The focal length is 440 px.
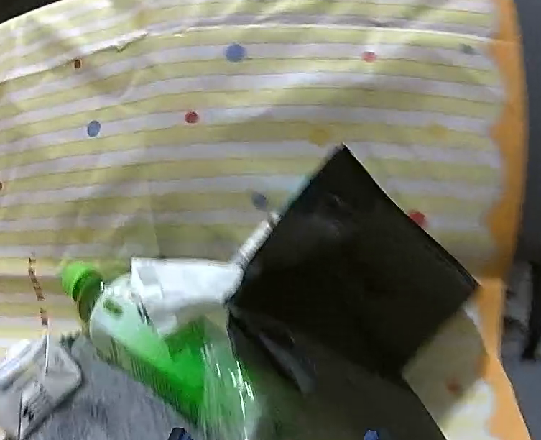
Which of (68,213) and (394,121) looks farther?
(68,213)

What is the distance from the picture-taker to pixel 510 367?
1.053 ft

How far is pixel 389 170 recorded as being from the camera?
332mm

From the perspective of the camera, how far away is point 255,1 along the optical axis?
0.33 meters

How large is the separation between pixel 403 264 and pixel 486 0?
24.4cm

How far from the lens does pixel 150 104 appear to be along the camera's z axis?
0.35 metres

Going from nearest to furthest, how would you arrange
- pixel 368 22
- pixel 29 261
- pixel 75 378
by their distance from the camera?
pixel 75 378
pixel 368 22
pixel 29 261

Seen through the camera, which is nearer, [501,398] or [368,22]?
[501,398]

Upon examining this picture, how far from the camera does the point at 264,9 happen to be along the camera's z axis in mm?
331

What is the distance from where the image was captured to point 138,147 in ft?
1.16

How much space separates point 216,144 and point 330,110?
0.09 m

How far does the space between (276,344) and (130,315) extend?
110 mm

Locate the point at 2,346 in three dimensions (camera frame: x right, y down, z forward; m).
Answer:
(-0.297, 0.121, 0.409)

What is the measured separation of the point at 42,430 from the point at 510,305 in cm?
39.0

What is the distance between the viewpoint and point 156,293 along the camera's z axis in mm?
258

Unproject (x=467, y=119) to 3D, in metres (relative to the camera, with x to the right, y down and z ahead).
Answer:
(0.150, -0.085, 0.318)

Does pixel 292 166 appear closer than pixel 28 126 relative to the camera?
Yes

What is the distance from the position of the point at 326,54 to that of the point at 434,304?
0.20 metres

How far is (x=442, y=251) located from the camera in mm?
301

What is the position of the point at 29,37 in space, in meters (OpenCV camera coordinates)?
(-0.247, -0.209, 0.391)

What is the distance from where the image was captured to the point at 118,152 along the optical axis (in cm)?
35.9

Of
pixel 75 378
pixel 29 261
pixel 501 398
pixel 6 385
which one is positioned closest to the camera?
pixel 6 385

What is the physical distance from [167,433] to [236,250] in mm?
160
